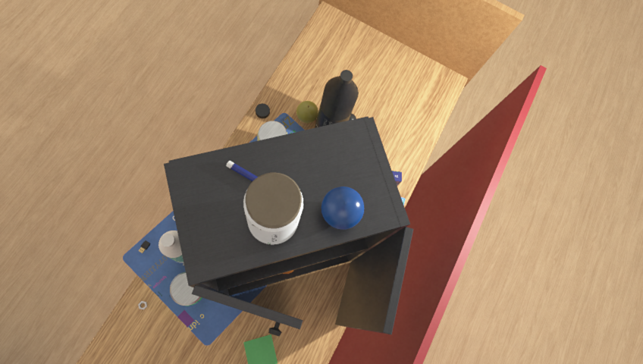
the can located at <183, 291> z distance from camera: 110 centimetres
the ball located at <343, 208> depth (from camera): 64 centimetres
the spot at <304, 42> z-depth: 139 centimetres
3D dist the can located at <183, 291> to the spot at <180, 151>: 120 centimetres
